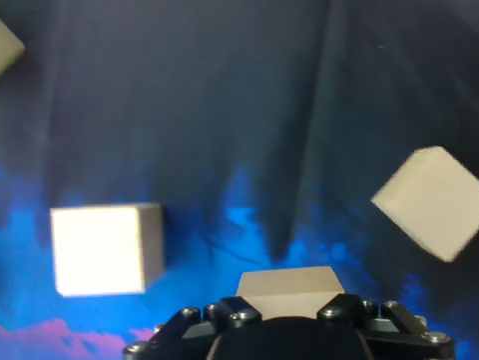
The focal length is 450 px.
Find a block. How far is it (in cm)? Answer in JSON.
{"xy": [432, 198], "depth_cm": 32.3}
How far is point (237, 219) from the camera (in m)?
0.382
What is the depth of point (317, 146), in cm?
38.2
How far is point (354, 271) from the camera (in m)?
0.382
